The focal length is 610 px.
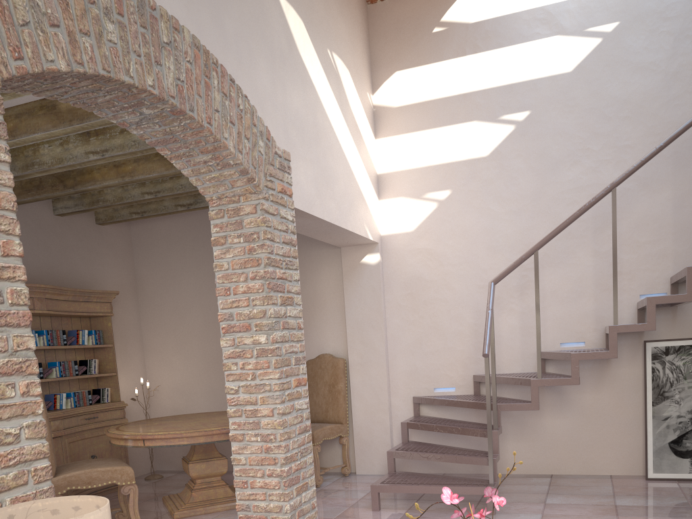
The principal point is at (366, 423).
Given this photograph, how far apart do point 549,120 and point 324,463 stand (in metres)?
3.79

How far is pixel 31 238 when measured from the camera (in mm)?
5578

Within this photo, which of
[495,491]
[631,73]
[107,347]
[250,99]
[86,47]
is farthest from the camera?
[107,347]

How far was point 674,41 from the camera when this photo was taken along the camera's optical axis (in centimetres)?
485

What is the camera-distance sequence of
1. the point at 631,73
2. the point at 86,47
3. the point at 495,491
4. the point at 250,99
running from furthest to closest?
the point at 631,73 > the point at 250,99 > the point at 86,47 > the point at 495,491

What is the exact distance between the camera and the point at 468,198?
5.54 meters

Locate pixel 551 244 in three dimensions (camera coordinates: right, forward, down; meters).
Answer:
(1.62, 5.36, -1.56)

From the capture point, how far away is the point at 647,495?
4736 mm

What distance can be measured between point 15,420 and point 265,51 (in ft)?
9.56

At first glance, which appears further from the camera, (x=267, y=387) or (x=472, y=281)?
(x=472, y=281)

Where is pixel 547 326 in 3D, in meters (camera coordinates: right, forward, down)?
(1.61, 5.47, -0.86)

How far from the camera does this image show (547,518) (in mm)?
4294

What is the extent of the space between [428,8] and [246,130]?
3.02m

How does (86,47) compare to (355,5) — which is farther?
(355,5)

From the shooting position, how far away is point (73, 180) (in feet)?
16.5

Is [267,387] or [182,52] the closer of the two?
[182,52]

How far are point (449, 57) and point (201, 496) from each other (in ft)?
14.5

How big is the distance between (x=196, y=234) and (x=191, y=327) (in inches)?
38.9

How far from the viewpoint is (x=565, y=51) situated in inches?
201

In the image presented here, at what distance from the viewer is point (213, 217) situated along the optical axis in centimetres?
383

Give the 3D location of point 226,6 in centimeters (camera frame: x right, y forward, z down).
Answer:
(-77, 338, -230)

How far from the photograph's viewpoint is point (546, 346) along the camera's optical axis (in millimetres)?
5493

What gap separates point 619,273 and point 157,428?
4.05 m
